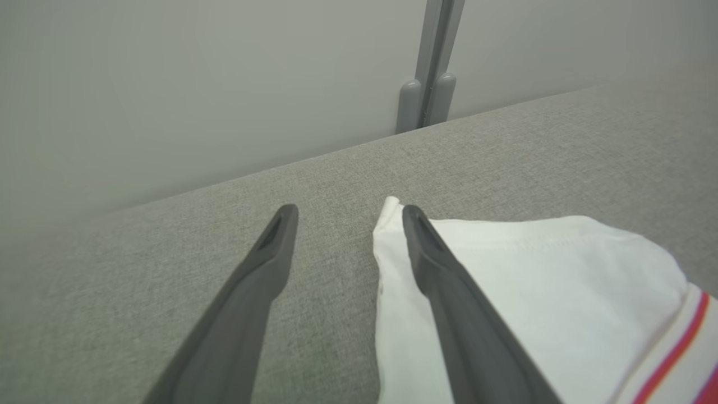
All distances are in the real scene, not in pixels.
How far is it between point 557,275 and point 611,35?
0.63 m

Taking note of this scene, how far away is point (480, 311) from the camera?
64mm

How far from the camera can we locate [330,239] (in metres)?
0.15

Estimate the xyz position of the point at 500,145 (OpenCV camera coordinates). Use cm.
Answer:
(10.2, -3.7, 19.8)

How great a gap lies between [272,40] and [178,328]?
35.1cm

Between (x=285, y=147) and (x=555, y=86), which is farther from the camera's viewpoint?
(x=555, y=86)

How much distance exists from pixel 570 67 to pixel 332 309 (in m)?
0.67

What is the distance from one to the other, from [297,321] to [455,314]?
7.9 centimetres

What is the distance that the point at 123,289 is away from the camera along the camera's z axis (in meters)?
0.13

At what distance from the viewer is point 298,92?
1.366ft

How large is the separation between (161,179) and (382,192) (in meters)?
0.46

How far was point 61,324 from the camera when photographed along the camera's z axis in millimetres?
123

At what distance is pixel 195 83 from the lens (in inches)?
14.34

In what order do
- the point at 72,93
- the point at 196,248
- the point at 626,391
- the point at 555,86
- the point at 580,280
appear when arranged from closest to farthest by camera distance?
the point at 626,391
the point at 580,280
the point at 196,248
the point at 72,93
the point at 555,86

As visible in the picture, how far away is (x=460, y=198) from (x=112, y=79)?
436 millimetres

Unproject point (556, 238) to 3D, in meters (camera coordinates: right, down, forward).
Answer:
(0.101, 0.022, 0.138)

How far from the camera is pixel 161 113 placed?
382 mm

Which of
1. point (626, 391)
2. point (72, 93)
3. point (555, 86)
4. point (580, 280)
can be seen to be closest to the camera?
point (626, 391)

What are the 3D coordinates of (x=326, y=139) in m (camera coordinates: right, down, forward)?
(-0.061, -0.101, 0.499)

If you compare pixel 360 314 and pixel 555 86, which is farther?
pixel 555 86

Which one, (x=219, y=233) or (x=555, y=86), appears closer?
(x=219, y=233)

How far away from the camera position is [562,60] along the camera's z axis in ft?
1.68

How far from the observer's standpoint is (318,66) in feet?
1.29
